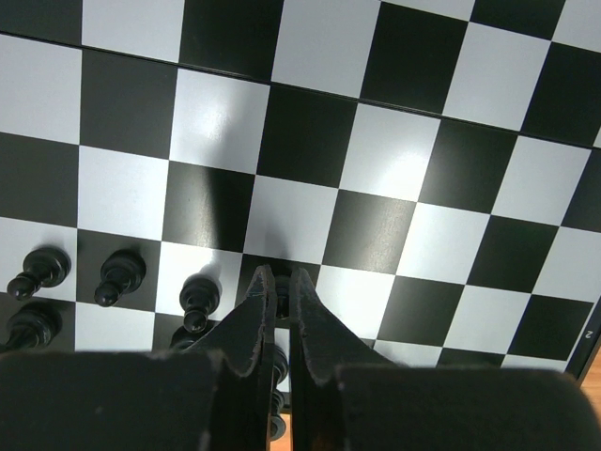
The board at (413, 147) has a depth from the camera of 15 cm.
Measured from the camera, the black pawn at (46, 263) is 15 cm away.
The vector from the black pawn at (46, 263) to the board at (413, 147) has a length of 14 cm.
